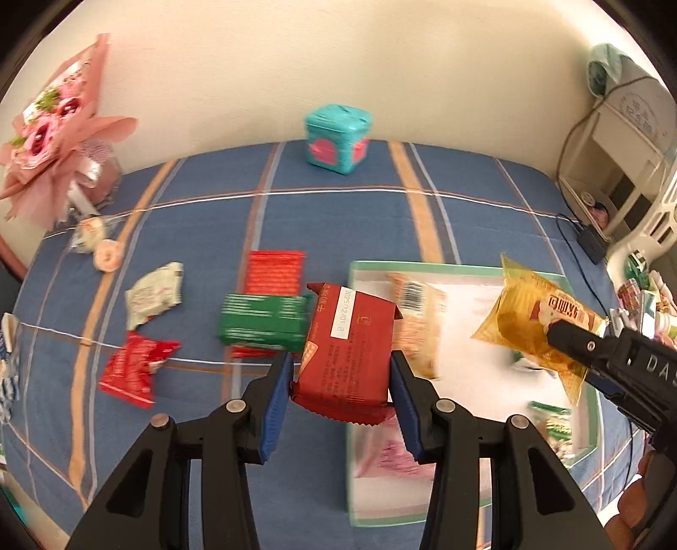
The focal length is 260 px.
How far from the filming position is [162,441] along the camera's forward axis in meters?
0.054

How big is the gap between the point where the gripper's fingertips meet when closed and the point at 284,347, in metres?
0.085

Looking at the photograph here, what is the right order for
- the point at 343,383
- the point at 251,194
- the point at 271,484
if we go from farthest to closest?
the point at 251,194, the point at 271,484, the point at 343,383

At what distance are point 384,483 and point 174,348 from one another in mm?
232

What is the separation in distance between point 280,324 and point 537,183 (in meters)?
0.578

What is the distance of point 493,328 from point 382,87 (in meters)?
0.443

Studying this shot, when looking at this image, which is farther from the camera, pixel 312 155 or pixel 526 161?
pixel 526 161

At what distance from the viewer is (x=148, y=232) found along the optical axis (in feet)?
0.976

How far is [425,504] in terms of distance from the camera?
15.9 centimetres

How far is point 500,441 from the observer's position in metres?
0.060

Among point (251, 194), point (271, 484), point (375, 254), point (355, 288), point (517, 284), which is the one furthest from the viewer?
point (251, 194)

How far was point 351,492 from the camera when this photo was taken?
0.147 meters

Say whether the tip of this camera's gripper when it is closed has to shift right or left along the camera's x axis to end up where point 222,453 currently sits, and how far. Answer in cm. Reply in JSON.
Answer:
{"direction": "left", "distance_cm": 3.0}

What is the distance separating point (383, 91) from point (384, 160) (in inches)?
5.92

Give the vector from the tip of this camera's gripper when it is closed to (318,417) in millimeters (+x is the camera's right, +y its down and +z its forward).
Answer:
(-16, 72, 71)

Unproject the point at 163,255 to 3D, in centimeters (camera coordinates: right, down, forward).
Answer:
(-22.4, -4.6, 27.8)

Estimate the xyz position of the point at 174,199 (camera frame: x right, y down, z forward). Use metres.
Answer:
(-0.254, -0.143, 0.330)

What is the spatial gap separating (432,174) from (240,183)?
29.6cm

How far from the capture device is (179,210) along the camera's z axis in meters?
0.317

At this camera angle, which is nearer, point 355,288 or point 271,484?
point 271,484

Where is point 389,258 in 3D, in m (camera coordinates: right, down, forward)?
(0.057, -0.035, 0.280)

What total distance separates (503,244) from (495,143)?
0.311 meters

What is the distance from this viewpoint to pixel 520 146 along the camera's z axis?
0.418 m

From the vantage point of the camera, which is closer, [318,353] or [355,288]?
[318,353]

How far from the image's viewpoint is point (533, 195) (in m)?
0.377

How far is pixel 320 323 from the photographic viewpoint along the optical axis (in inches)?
4.53

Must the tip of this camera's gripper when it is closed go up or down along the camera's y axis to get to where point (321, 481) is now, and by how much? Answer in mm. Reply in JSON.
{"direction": "down", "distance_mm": 122}
